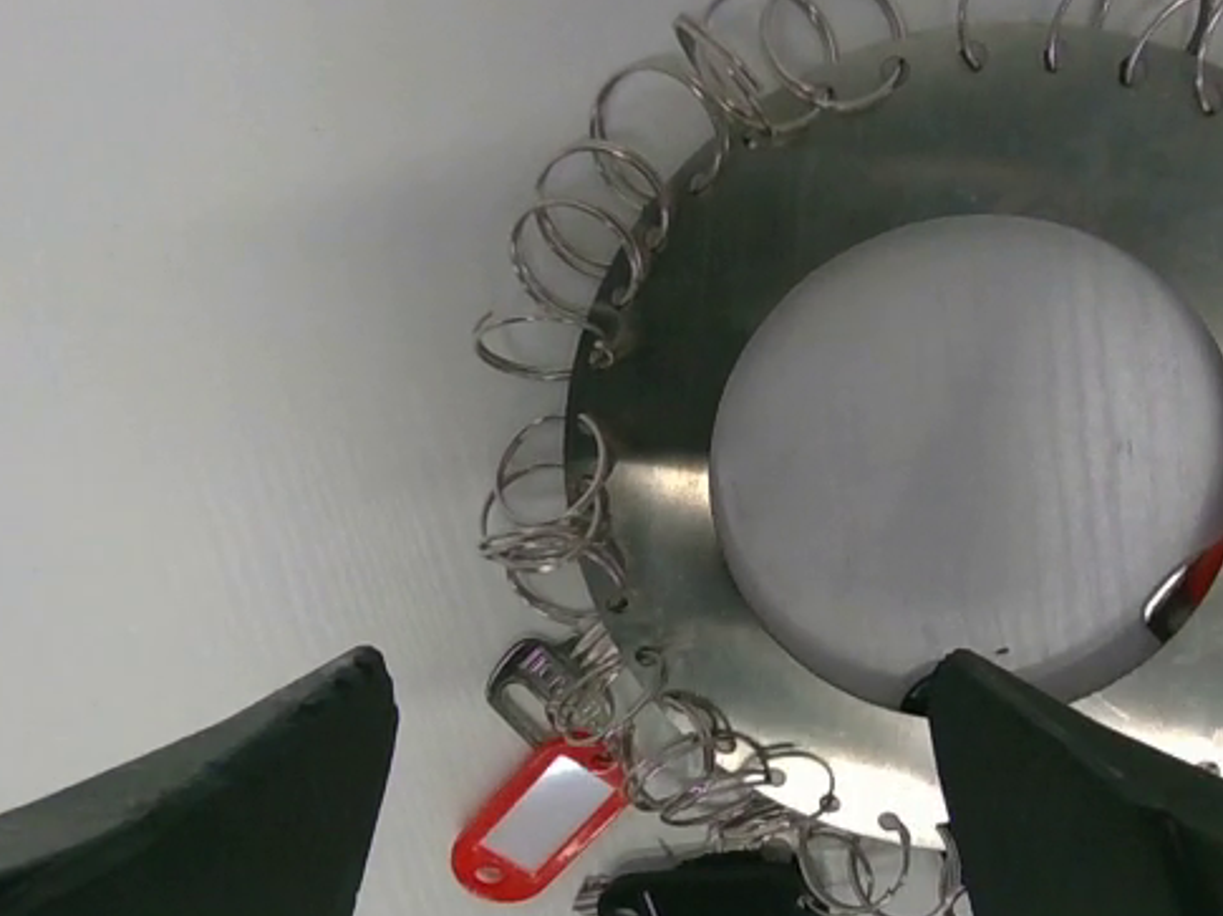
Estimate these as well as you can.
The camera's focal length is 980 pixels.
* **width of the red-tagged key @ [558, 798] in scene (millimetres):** 22
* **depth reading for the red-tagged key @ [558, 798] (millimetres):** 203
